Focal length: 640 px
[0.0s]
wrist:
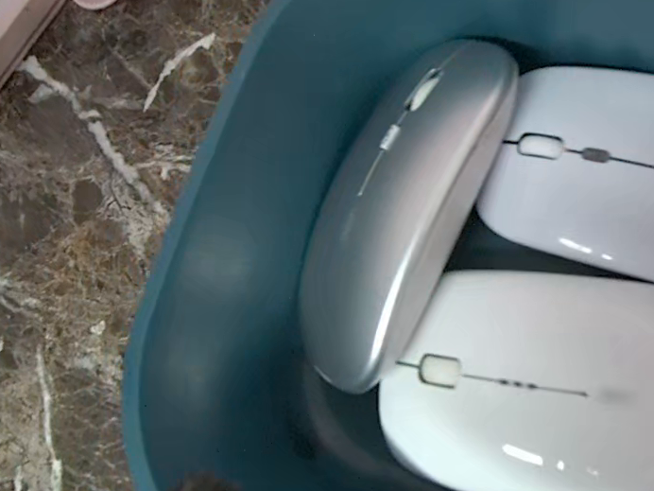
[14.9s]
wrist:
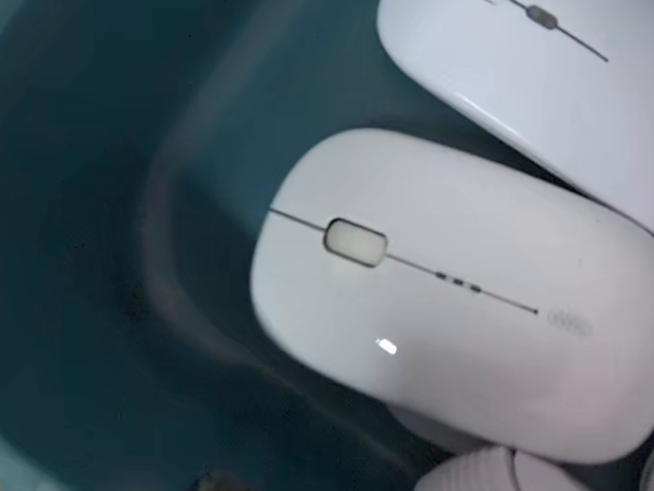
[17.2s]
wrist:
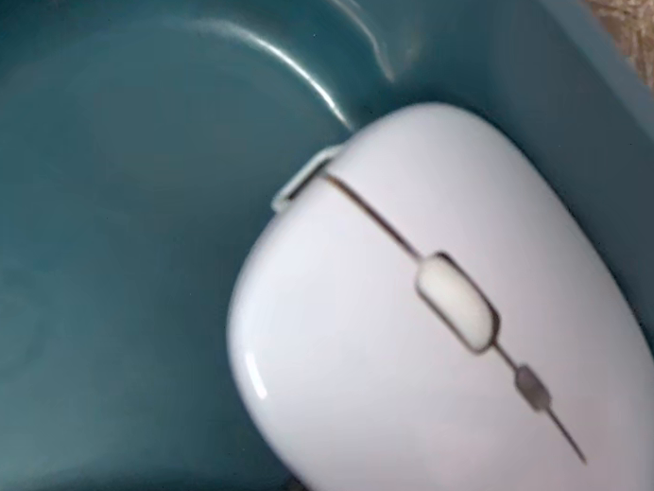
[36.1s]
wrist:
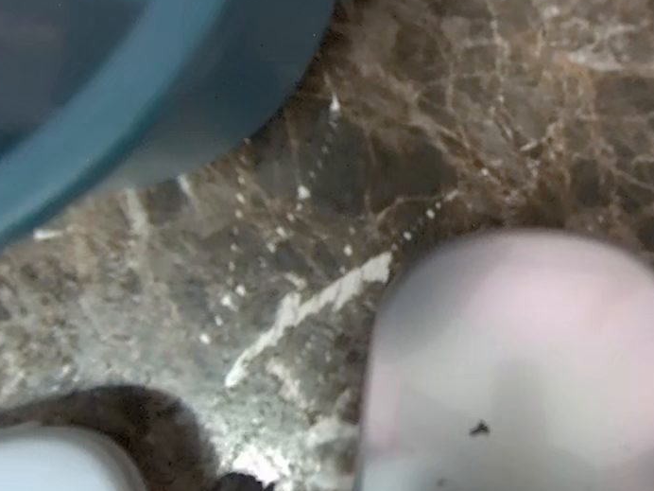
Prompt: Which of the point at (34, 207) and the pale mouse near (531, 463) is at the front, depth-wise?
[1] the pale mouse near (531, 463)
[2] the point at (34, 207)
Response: [2]

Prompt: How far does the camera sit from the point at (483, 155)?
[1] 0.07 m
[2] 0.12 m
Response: [2]

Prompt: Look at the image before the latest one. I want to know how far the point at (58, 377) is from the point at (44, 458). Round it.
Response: 0.01 m

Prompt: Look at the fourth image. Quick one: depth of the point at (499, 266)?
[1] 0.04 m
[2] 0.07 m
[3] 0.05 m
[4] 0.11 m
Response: [4]

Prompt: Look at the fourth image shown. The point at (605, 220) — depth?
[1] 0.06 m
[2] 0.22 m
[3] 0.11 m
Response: [3]

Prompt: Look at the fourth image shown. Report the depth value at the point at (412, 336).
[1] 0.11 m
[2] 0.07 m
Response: [1]

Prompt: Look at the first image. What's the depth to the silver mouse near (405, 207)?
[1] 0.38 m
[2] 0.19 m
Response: [2]

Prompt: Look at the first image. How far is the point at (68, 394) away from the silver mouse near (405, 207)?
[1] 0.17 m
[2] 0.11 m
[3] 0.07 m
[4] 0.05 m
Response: [1]

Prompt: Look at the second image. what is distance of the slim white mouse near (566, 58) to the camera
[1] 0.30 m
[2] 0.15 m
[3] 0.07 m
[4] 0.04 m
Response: [2]

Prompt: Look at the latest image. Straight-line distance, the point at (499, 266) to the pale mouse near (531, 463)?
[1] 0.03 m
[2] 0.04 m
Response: [1]

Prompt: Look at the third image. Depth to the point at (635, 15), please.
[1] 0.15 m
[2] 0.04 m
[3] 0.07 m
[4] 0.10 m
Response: [1]

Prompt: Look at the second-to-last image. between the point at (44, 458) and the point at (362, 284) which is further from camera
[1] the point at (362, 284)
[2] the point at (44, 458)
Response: [2]

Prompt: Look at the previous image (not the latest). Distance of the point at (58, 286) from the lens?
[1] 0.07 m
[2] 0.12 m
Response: [2]

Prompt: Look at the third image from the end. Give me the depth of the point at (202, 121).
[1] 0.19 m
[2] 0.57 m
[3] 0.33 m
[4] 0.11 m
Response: [1]

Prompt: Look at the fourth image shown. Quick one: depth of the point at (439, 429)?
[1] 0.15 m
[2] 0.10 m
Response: [2]

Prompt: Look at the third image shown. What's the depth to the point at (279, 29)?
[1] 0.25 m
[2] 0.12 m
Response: [2]

